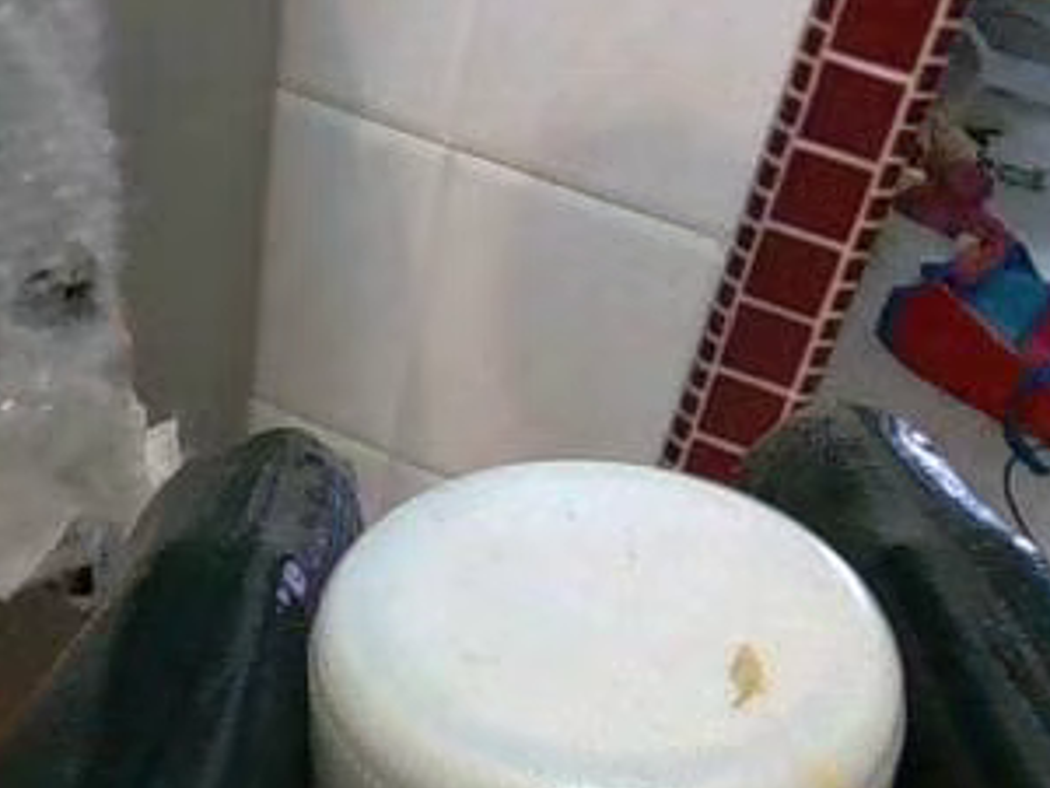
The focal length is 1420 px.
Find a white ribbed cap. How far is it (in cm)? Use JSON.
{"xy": [610, 691], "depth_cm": 6.4}
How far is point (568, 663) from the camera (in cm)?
6.6
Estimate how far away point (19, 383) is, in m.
0.372
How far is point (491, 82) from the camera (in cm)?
81.3
